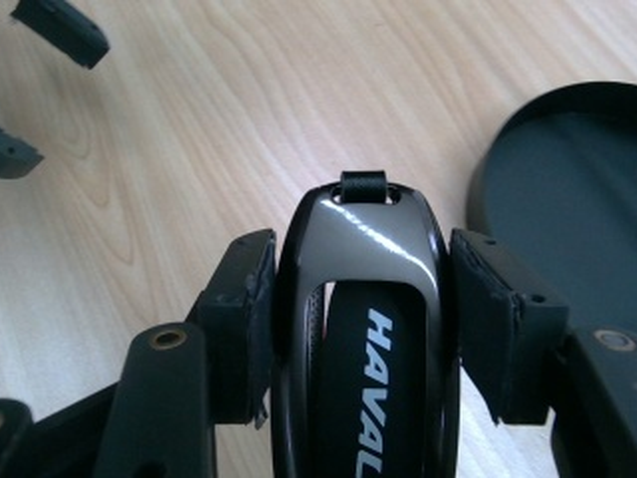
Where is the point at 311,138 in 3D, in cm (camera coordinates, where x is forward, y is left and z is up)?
(26.5, 0.4, 6.1)

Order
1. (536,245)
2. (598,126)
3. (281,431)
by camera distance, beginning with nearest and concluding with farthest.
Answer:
(281,431), (536,245), (598,126)

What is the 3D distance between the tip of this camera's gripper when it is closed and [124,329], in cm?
16.8

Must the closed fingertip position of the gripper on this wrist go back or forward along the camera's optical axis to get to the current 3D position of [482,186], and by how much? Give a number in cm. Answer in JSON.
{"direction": "forward", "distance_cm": 11.2}

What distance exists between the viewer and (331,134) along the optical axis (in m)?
0.266

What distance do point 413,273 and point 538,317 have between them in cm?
2.6

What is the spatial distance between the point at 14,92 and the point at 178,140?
0.378ft

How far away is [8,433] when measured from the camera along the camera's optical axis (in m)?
0.053

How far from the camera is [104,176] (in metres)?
0.259

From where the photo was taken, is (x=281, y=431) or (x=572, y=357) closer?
(x=572, y=357)

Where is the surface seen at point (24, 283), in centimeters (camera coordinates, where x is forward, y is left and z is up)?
(23.8, 16.1, -2.5)

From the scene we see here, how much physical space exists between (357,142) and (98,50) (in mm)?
149

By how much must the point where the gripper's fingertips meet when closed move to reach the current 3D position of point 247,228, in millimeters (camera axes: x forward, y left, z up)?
(134, 51, 13)

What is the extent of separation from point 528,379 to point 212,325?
2.10 inches

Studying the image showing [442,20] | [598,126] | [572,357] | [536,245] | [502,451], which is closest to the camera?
[572,357]

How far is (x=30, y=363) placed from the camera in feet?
0.738

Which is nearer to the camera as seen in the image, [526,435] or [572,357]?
[572,357]

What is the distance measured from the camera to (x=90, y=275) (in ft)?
0.785

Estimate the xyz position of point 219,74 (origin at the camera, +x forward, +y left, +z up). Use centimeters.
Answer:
(28.1, 6.4, 10.7)

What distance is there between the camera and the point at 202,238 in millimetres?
245

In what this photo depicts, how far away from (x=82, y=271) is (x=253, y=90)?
5.84 inches

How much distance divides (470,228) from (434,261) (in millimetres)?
160

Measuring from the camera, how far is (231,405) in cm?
7.4

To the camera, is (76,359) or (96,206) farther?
(96,206)

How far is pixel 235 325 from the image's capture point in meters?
0.071

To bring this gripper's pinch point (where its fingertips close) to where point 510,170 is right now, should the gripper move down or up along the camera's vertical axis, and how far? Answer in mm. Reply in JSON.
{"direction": "up", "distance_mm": 47}

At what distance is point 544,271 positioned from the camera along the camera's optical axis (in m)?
0.236
